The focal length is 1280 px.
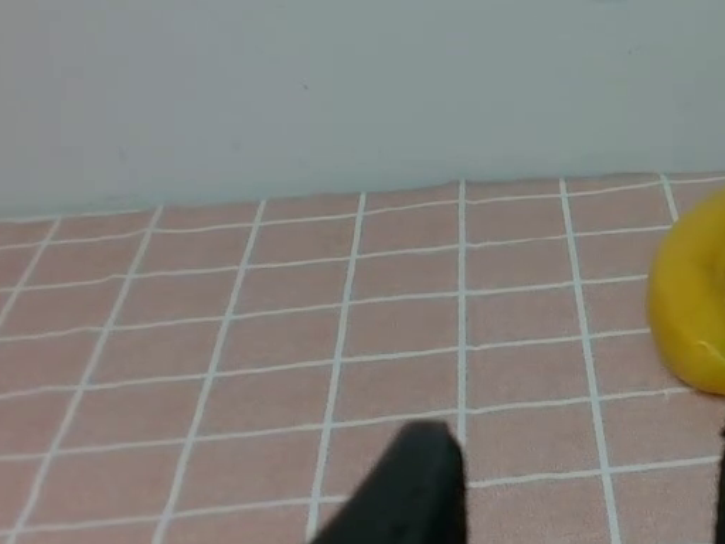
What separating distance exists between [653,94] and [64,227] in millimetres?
275

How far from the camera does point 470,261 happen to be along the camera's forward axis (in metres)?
0.533

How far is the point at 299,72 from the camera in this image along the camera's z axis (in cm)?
57.8

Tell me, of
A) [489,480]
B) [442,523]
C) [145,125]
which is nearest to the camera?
[442,523]

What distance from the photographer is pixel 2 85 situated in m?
0.597

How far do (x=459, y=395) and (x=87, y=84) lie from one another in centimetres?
24.3

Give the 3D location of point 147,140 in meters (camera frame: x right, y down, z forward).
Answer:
(-0.097, -0.060, 0.605)

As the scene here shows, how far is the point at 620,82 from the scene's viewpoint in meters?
0.564

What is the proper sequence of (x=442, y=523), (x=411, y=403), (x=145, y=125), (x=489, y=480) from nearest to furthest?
(x=442, y=523) < (x=489, y=480) < (x=411, y=403) < (x=145, y=125)

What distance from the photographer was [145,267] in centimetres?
56.9

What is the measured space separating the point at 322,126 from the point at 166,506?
0.220 metres

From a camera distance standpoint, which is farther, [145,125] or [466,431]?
[145,125]

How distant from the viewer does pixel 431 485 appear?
101mm

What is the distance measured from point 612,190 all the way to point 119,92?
0.225 metres

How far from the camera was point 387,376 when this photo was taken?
0.471 metres

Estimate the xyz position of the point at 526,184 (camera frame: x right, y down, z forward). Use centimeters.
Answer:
(7.5, -4.0, 58.8)

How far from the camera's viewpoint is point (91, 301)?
0.548 m

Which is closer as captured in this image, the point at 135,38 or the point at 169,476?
the point at 169,476

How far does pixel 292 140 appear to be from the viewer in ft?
1.959

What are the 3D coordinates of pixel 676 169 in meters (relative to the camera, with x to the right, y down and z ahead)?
(0.146, -0.048, 0.584)

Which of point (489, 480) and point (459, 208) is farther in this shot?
point (459, 208)

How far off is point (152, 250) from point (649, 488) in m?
0.269

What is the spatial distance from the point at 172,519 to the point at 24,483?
58mm
